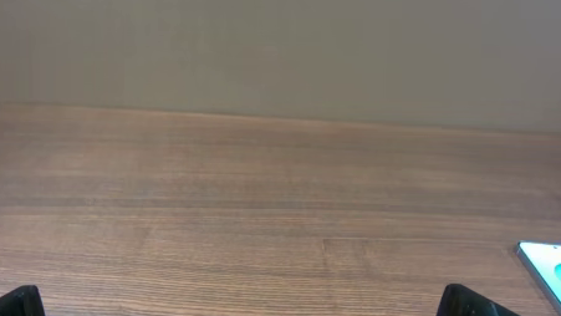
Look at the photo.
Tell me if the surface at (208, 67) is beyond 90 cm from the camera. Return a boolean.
False

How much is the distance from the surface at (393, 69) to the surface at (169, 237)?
42.2 cm.

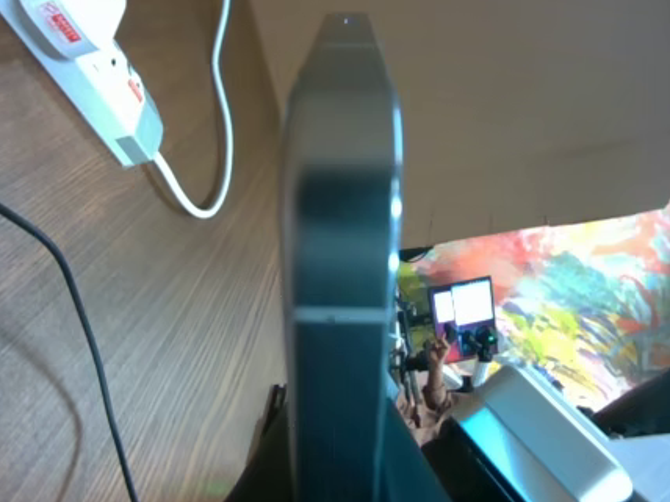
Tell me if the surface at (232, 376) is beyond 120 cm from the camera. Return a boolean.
False

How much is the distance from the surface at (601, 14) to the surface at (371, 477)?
88.7 cm.

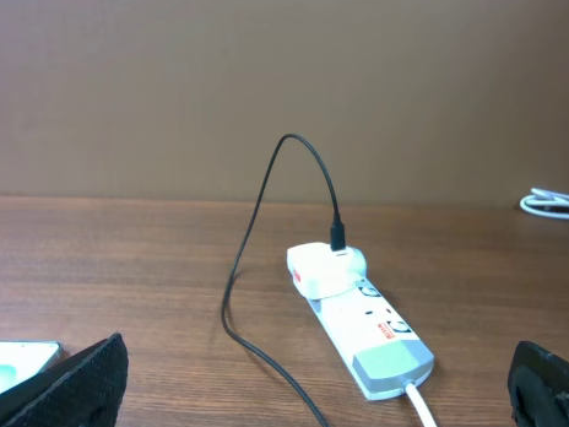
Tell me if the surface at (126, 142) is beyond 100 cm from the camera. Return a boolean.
False

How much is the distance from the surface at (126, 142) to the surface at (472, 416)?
59.1 cm.

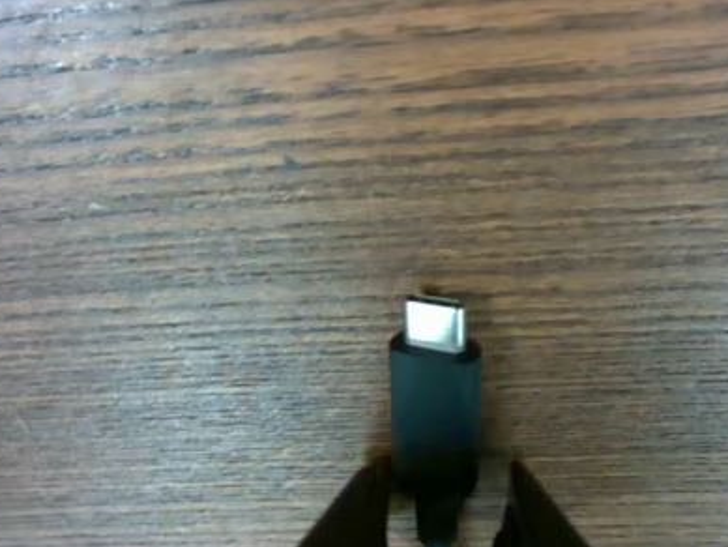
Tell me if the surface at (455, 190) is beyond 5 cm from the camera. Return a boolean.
True

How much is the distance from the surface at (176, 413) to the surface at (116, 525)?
2.8 cm.

